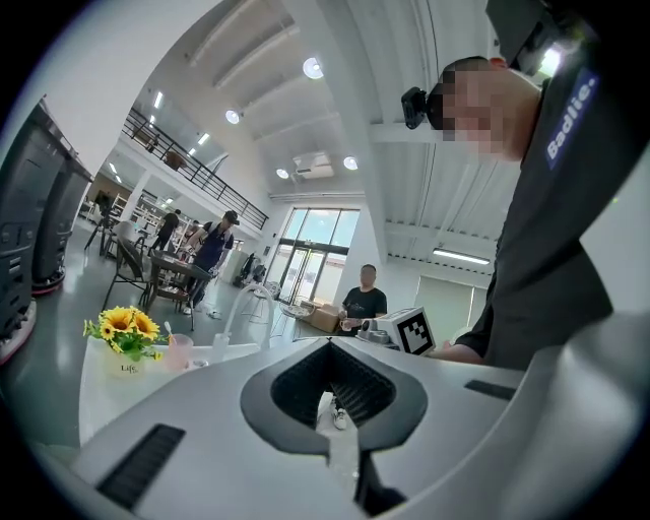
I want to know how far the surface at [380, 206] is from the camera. 2188 mm
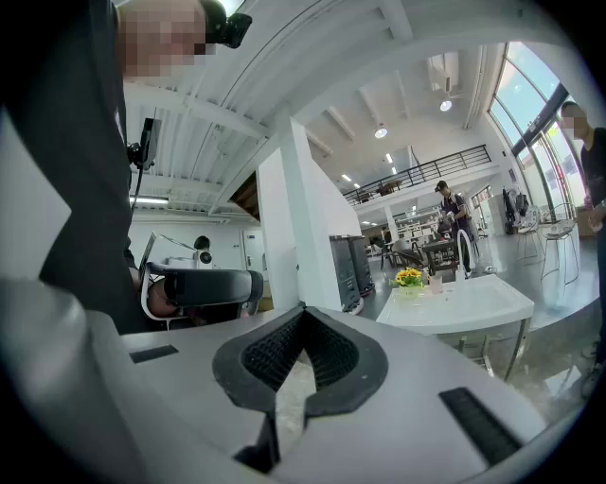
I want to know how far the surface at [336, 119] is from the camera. 4743 mm
